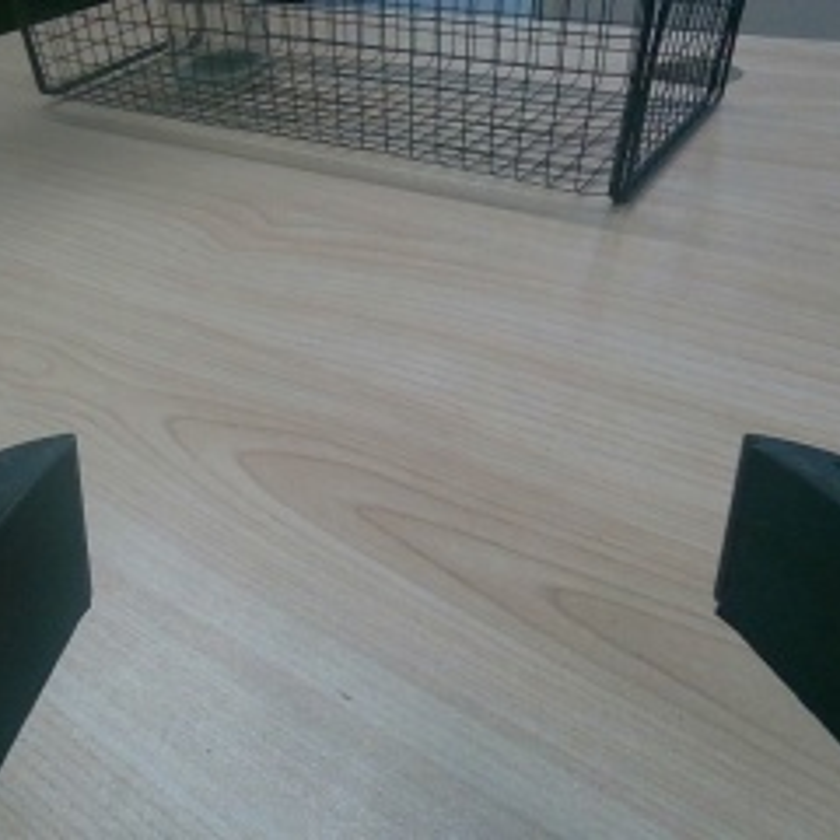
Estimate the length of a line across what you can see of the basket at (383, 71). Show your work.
Real size ≈ 35.3 cm
Edge pixels: (92, 103), (715, 103)
Size in the image = 715 - 92 = 623 px
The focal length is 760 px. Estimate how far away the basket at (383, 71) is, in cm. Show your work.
Depth = focal length * real size / size in the image = 760 * 35.3 / 623 = 43.1 cm
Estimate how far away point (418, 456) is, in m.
0.20
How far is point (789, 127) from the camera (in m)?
0.35
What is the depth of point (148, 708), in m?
0.15
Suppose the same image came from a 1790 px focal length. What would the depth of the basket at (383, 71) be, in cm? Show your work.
Depth = focal length * real size / size in the image = 1790 * 35.3 / 623 = 101.4 cm
